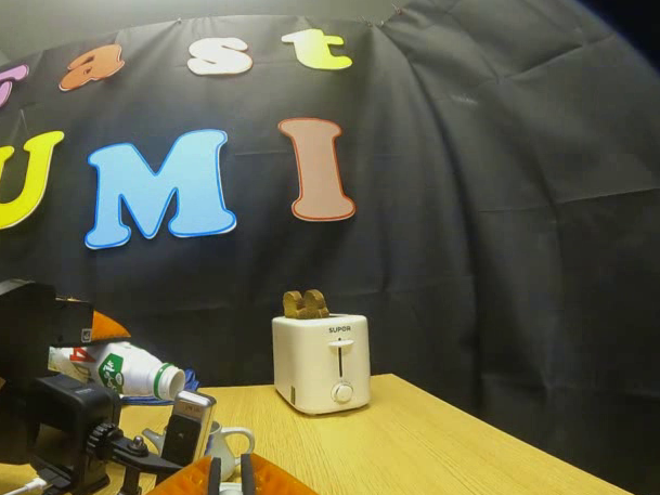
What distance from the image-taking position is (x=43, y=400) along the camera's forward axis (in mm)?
108

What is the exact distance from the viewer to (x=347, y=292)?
767 mm

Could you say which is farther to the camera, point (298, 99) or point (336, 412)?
point (298, 99)

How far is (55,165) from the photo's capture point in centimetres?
65.2

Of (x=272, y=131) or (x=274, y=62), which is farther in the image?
(x=274, y=62)

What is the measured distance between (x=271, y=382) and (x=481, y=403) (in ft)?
1.539

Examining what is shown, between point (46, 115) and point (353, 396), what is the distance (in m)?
1.119

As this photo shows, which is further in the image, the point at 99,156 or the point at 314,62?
the point at 314,62

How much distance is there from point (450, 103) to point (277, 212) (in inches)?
23.09

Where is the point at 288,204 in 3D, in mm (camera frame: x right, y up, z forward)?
(-88, 111, 771)

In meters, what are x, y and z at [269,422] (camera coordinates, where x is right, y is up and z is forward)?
(-0.073, -0.280, 0.425)

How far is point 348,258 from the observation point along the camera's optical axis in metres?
0.785

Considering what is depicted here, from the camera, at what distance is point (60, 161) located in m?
0.658

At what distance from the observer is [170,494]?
7.1cm

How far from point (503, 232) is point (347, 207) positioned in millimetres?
362

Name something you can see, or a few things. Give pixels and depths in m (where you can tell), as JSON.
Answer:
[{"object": "toaster", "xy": [323, 361], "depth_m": 0.468}, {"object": "bottle", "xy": [120, 372]}]

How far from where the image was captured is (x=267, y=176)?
77.2cm

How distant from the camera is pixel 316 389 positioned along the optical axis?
460 millimetres
